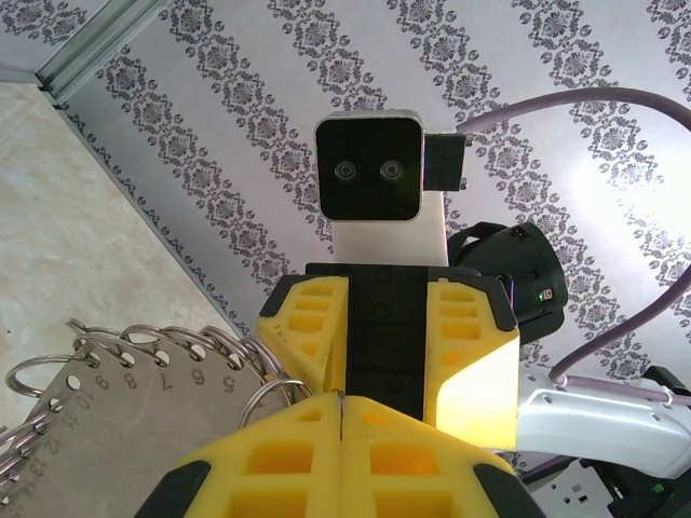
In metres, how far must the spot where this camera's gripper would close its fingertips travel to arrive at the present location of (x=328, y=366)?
0.020

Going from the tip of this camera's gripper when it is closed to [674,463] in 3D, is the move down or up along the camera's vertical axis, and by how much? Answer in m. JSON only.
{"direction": "down", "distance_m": 0.119}

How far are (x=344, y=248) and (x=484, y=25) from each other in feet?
1.743

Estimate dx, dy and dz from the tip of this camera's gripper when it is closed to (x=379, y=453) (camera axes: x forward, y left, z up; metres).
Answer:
(-0.022, -0.006, 0.002)

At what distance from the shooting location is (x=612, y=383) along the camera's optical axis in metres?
0.335

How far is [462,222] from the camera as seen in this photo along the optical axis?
65.6cm

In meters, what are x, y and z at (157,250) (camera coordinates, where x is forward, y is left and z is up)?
(0.587, 0.251, 0.016)

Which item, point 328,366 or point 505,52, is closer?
point 328,366

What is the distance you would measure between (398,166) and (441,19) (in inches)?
20.18

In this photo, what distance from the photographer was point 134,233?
1.850 ft

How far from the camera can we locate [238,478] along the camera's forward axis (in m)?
0.061

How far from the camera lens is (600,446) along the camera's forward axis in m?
0.313

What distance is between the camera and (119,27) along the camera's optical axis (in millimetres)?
594

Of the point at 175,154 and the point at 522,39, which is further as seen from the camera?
the point at 175,154

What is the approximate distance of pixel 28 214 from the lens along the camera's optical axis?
42.9 cm

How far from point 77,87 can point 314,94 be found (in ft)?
1.192

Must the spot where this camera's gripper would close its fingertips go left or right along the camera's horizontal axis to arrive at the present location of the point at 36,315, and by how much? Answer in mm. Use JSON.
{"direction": "left", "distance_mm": 271}

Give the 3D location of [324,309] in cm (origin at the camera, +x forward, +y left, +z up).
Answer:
(14.0, 0.5, -1.5)

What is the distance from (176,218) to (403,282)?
59.8 cm

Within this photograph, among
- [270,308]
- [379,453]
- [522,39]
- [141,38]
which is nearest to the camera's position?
[379,453]

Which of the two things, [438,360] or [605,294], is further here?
[605,294]

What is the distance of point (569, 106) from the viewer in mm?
591

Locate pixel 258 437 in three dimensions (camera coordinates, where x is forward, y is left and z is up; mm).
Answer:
(72, 14, -30)

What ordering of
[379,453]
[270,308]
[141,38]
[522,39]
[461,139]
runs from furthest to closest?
[141,38] > [522,39] > [461,139] > [270,308] > [379,453]

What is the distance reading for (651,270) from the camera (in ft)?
2.145

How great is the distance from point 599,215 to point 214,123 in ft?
1.964

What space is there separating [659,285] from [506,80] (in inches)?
15.85
